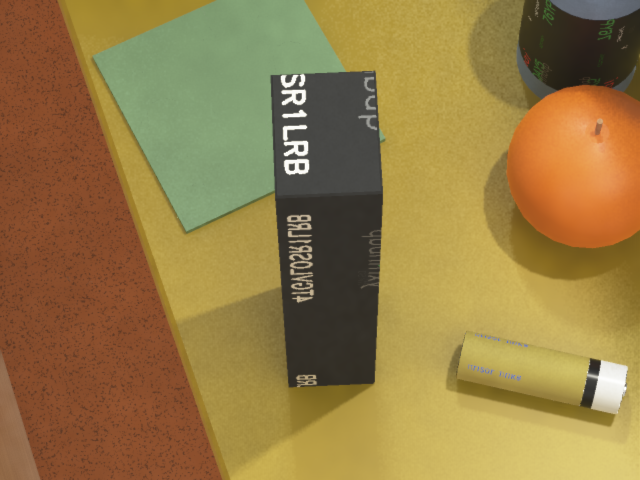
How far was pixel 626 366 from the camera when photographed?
0.851 meters

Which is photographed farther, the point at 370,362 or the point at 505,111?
the point at 505,111

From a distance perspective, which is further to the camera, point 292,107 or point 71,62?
point 71,62

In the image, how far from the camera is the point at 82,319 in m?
1.700

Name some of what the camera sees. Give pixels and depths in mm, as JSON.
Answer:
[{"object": "battery", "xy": [542, 372], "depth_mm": 846}, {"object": "tile", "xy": [213, 98], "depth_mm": 919}]

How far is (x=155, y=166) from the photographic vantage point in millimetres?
905

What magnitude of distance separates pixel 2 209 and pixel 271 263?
0.890 metres

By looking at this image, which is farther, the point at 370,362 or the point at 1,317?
the point at 1,317

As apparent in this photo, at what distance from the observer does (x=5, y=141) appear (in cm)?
176.8

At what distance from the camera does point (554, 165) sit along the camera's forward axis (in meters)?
0.841

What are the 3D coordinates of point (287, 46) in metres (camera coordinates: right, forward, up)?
(-0.015, 0.930, 0.089)

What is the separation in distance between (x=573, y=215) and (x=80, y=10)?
258mm

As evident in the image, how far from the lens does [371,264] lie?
0.745 m

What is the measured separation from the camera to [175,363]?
1683mm

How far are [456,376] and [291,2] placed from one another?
0.661 feet

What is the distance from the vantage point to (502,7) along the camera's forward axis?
3.084 ft

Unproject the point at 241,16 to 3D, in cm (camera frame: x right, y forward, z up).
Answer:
(-3.6, 93.6, 10.4)

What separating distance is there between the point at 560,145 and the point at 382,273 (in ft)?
0.333
